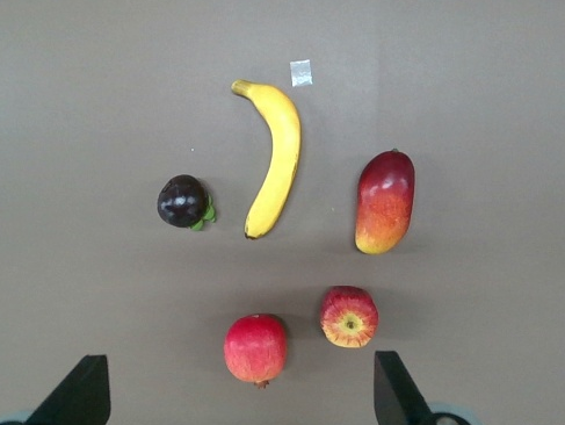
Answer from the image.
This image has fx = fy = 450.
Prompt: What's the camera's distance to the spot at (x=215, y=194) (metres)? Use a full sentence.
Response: In camera coordinates, the spot at (x=215, y=194) has a depth of 0.563 m.

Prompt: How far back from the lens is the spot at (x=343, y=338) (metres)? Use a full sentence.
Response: The distance between the lens and the spot at (x=343, y=338) is 0.509 m.

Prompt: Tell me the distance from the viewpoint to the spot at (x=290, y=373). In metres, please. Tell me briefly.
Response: The depth of the spot at (x=290, y=373) is 0.593 m.

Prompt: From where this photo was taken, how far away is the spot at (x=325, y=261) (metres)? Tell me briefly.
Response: The camera depth at the spot at (x=325, y=261) is 0.567 m.

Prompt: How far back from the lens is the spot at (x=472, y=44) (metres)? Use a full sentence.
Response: The distance from the camera to the spot at (x=472, y=44) is 0.513 m.

